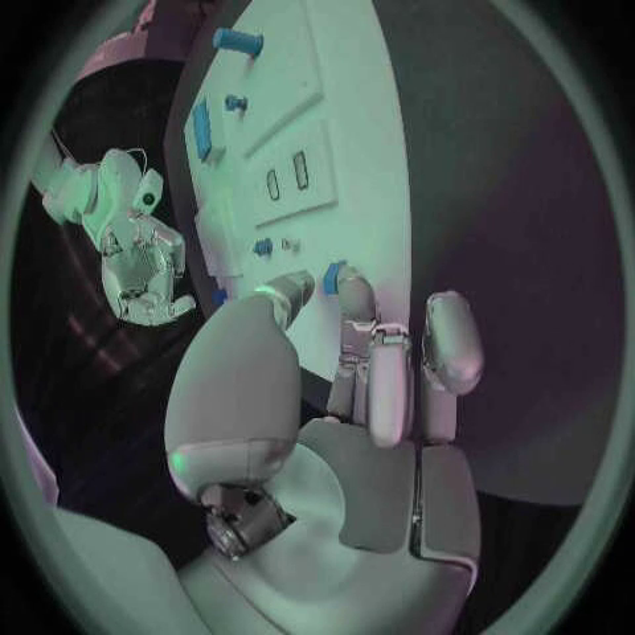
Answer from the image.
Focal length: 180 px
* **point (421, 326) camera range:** 12 cm
